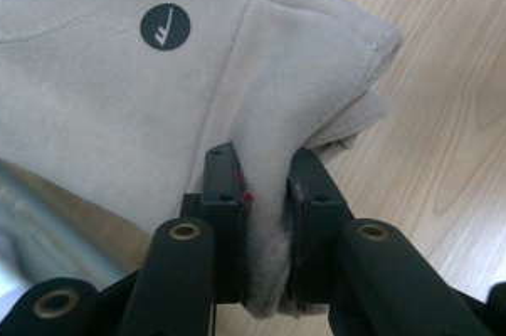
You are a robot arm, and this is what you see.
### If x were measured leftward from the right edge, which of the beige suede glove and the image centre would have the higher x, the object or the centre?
the object

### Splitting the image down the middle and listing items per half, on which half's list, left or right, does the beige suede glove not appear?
right

